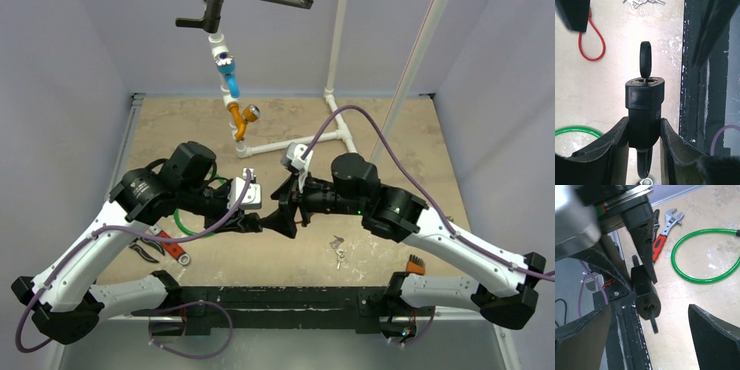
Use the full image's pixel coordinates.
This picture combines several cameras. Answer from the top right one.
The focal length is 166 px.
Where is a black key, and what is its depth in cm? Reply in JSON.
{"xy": [645, 61], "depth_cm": 12.5}
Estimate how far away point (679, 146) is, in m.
0.08
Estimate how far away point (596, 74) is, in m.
0.40
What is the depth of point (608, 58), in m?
0.40
